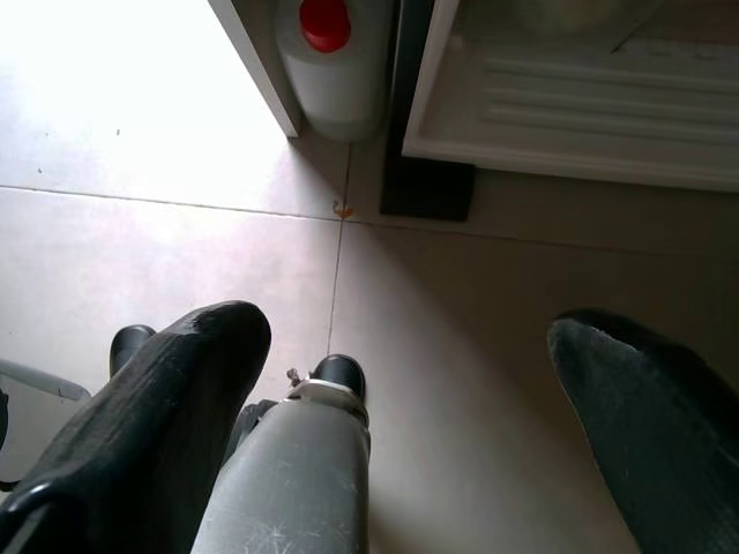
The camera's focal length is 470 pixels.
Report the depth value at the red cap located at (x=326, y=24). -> approximately 38.7 centimetres
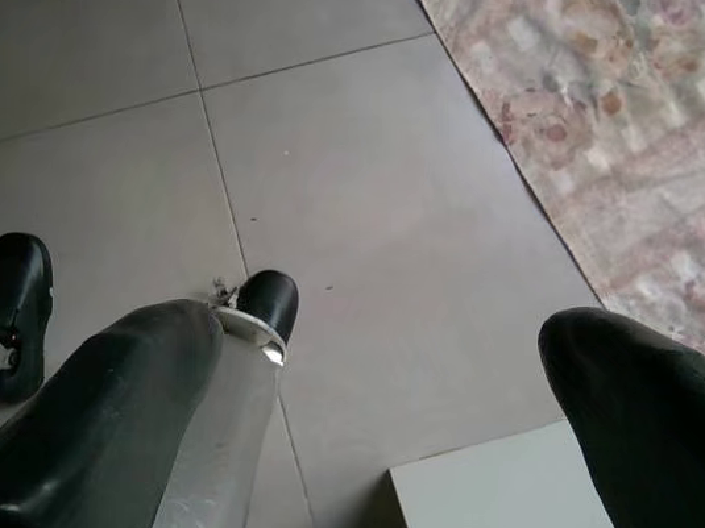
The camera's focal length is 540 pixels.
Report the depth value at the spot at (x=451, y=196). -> approximately 65.5 centimetres
